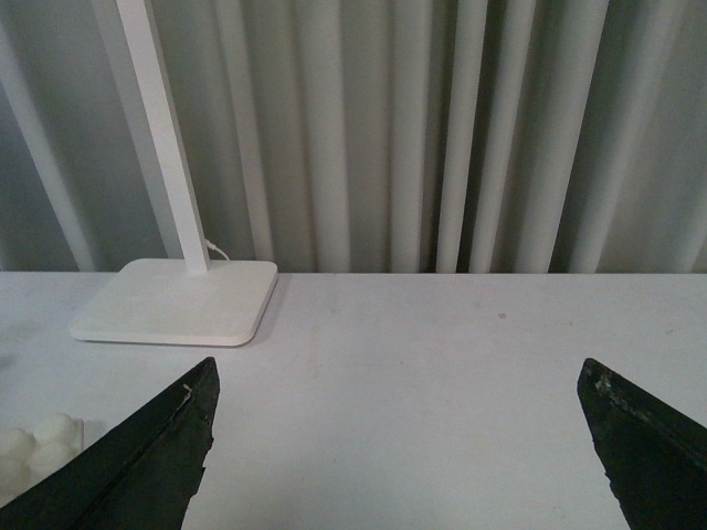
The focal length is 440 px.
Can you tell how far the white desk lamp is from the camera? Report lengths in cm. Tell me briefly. In this image, the depth of the white desk lamp is roughly 50.6 cm.
